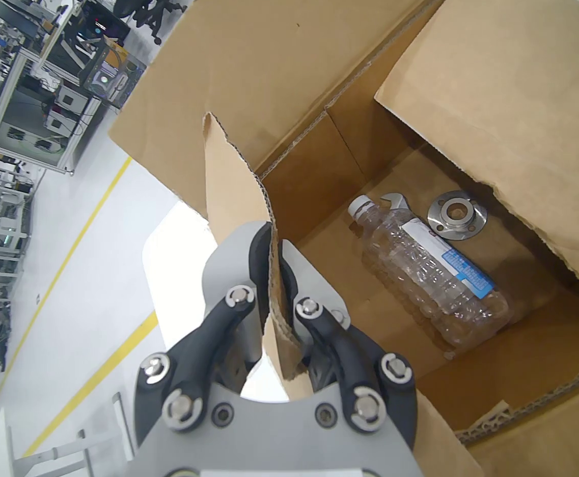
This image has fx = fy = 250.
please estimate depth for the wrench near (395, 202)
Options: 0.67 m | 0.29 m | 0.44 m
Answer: 0.29 m
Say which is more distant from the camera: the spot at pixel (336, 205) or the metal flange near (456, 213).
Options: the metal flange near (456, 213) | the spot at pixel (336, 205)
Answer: the spot at pixel (336, 205)
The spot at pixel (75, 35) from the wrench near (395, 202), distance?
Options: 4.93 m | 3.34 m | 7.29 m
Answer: 3.34 m
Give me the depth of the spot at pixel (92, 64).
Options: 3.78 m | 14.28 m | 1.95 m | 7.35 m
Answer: 1.95 m
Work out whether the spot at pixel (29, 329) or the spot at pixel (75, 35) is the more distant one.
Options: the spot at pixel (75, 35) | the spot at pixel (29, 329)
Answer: the spot at pixel (29, 329)
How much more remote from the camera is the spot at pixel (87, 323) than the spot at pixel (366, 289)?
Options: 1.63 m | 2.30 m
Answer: 1.63 m
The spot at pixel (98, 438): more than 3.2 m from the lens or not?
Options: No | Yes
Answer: No
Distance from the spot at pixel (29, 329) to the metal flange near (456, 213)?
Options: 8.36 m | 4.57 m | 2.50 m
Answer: 4.57 m
